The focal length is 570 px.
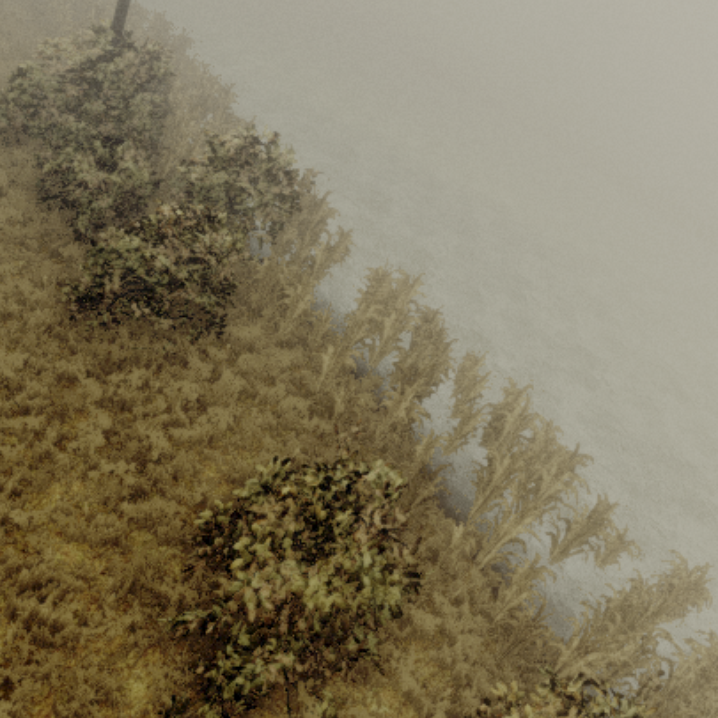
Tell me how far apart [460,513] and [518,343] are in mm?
8976

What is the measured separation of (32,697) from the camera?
663 centimetres

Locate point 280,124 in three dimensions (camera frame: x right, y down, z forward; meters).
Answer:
(-3.69, -11.47, 27.18)

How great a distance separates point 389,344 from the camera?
13.7 m

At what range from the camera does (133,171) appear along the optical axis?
1239 centimetres

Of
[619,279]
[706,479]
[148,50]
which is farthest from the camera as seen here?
[619,279]

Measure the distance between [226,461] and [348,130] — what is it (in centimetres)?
2669

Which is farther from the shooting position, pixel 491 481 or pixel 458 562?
pixel 491 481

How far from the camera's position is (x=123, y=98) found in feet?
47.5

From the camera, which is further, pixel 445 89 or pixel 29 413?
pixel 445 89

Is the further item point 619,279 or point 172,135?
point 619,279

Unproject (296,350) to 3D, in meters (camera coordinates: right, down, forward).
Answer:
(-1.26, -0.25, 12.35)

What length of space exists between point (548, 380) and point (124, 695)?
1396 cm

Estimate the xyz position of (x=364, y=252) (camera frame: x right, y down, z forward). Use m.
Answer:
(0.26, -3.76, 19.48)

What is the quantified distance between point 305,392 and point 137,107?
8696mm

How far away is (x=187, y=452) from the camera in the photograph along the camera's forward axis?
9.94m

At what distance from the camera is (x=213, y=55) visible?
3262 centimetres

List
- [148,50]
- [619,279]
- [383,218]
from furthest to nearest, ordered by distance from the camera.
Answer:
[619,279], [383,218], [148,50]

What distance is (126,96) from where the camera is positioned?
47.4 ft
